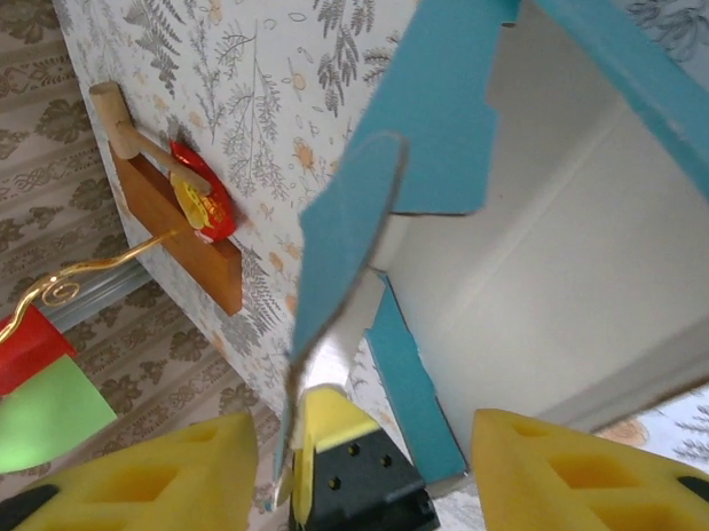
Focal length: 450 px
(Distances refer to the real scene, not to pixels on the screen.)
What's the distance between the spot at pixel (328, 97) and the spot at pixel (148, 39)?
Roughly 7.8 in in a straight line.

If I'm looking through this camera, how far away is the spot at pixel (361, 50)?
That's 8.4 in.

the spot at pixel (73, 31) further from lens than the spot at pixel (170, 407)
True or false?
false

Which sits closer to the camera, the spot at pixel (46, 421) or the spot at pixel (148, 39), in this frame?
That's the spot at pixel (148, 39).

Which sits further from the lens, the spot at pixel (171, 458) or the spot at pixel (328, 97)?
The spot at pixel (328, 97).

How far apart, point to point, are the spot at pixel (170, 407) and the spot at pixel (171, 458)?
Best guess: 30.5 in.

